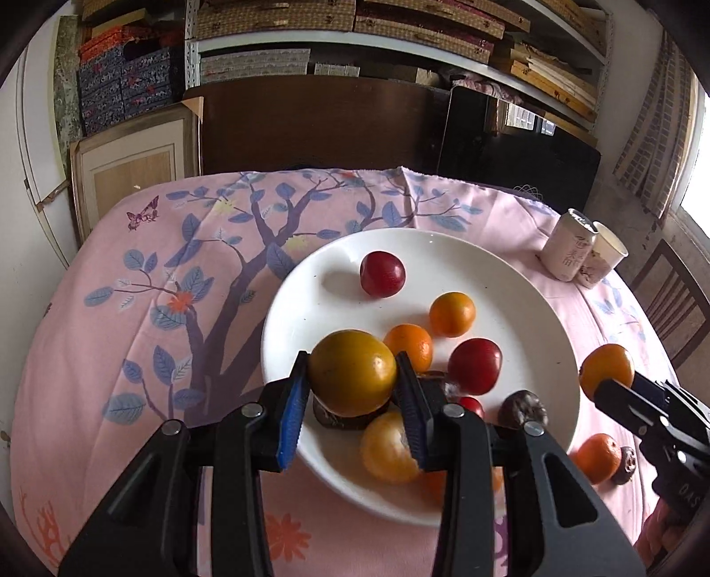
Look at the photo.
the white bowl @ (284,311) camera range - 0.18 m
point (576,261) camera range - 0.27 m
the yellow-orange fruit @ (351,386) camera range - 0.10 m
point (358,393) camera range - 0.10 m
